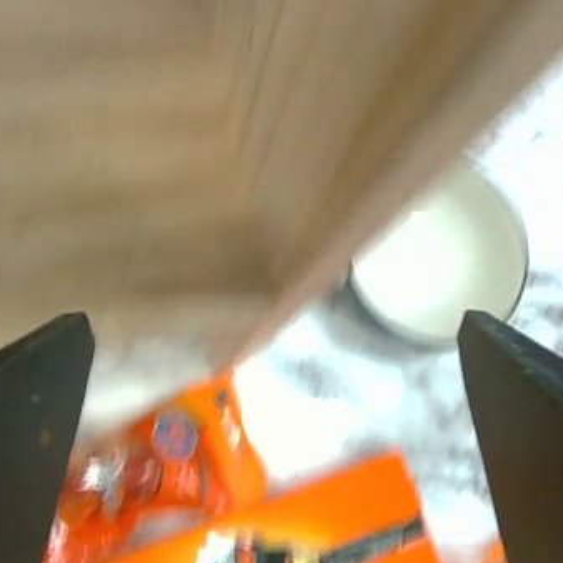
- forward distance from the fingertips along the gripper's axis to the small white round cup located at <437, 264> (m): 0.166
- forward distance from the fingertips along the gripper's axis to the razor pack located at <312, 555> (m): 0.014
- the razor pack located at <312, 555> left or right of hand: right
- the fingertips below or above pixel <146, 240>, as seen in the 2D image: below
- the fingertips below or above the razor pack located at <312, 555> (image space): above
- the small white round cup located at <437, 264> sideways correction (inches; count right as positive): +3.6
